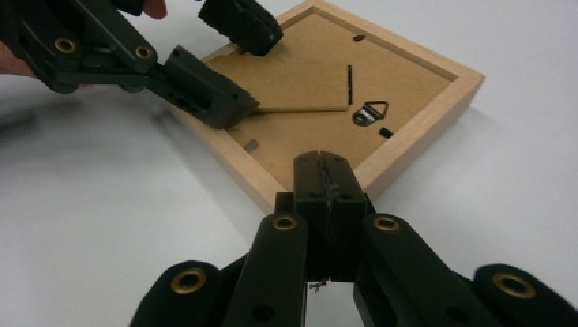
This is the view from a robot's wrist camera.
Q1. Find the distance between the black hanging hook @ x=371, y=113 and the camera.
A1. 138 millimetres, roughly.

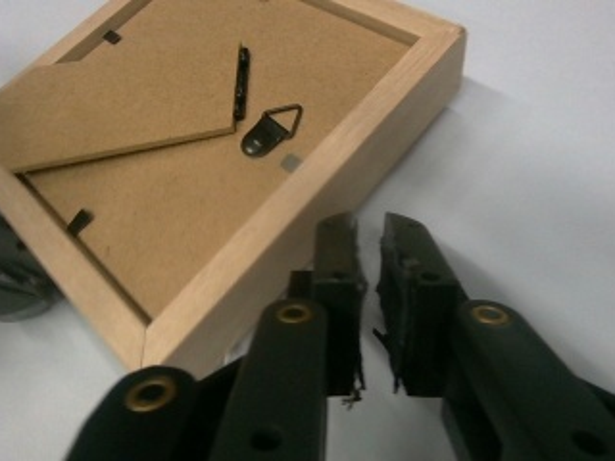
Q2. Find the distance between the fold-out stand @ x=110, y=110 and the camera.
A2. 125 millimetres, roughly.

